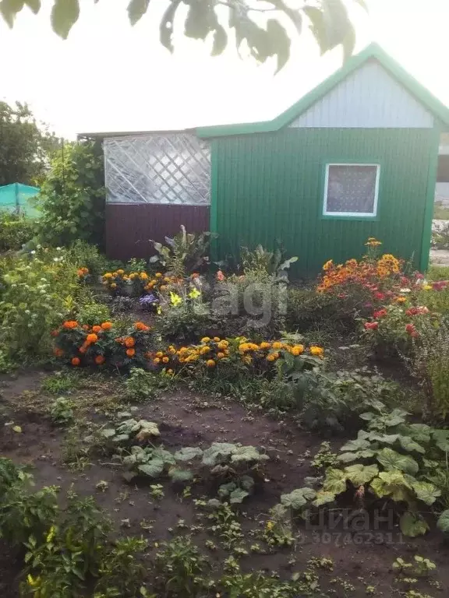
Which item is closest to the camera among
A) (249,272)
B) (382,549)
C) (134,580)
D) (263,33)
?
(263,33)

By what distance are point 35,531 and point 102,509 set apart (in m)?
0.51

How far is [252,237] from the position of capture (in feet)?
28.8

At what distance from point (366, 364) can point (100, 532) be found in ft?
10.7

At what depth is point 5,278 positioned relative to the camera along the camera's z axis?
17.8 feet

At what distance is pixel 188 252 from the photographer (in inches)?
326

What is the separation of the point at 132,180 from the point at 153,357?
17.0 feet

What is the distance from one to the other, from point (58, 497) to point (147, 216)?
6.83 meters

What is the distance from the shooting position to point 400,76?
7941 millimetres

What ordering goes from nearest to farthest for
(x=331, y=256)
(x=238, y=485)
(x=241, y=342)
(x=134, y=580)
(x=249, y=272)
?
(x=134, y=580), (x=238, y=485), (x=241, y=342), (x=249, y=272), (x=331, y=256)

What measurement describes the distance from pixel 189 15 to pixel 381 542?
235 cm

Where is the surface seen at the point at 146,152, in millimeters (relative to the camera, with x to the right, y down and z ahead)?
(-1300, -2462, 9133)

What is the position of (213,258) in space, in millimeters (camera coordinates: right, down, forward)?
(-185, -657, 8914)

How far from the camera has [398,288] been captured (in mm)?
5957

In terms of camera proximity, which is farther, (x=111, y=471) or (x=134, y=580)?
(x=111, y=471)

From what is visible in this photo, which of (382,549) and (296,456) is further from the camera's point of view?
(296,456)

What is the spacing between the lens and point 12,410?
12.6 feet

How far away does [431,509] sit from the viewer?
2760 millimetres

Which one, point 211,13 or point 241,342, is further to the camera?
point 241,342

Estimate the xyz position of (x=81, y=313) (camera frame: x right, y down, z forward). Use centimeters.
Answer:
(-143, 14, 544)

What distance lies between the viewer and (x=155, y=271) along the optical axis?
28.4ft

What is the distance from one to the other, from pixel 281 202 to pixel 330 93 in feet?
5.78

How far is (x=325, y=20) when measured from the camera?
128 cm
